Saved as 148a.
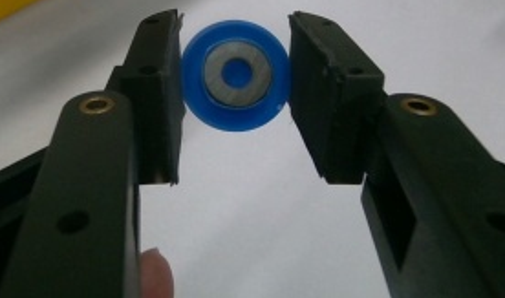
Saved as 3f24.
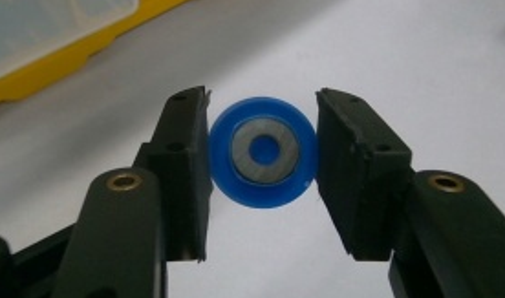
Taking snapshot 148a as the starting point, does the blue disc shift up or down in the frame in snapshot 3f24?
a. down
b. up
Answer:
a.
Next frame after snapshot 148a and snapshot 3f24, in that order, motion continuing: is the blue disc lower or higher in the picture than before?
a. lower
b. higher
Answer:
a.
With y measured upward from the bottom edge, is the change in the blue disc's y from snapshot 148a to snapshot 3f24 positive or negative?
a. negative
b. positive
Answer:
a.
